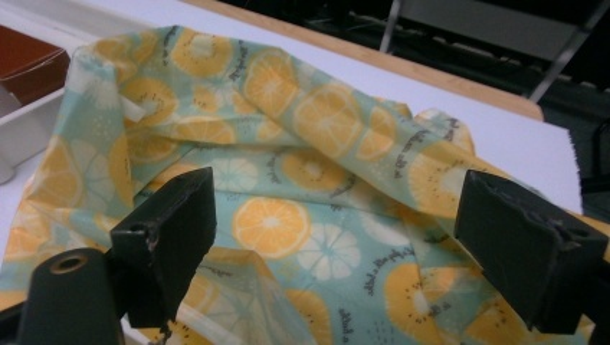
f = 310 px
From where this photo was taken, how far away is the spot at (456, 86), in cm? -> 40.9 cm.
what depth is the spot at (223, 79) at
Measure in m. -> 0.246 m.
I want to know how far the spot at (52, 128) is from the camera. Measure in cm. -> 23.3 cm.
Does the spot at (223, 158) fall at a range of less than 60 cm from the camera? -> Yes.
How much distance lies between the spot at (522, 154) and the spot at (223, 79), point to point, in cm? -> 28.1 cm.
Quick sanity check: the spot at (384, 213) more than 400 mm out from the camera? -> No.
